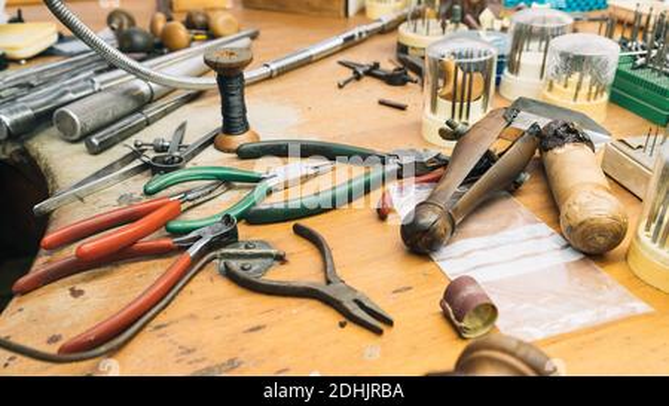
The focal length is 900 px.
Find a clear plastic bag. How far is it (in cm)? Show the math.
Pixel: (528, 271)
Endpoints: (391, 191), (641, 313)
Apparent size = √((641 − 391)² + (313 − 191)²) = 278 px
Actual size ≈ 14.0 cm
Distance from the camera = focal length × actual size ÷ apparent size = 900 × 14.0 ÷ 278 = 45.3 cm
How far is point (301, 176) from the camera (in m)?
0.529
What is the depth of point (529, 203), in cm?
51.4
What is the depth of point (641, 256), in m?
0.448
